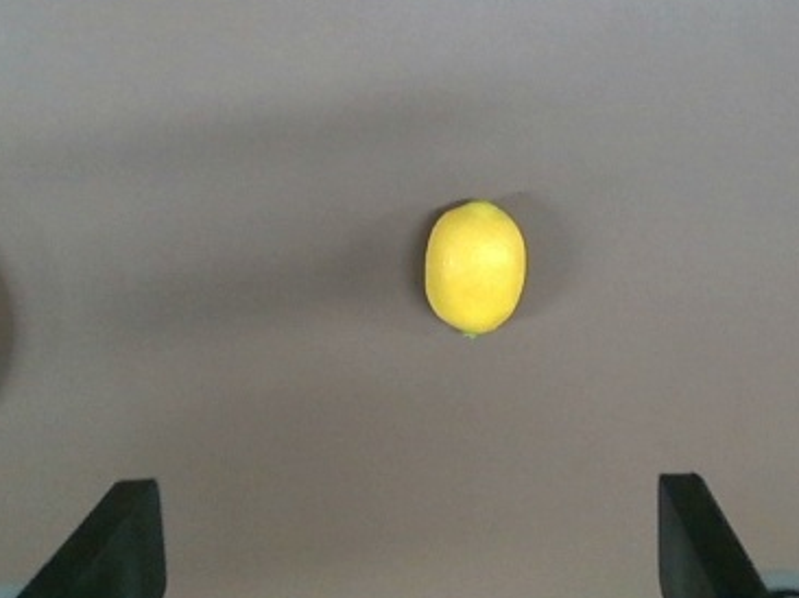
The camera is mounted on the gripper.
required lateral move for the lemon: right
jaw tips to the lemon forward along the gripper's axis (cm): 35
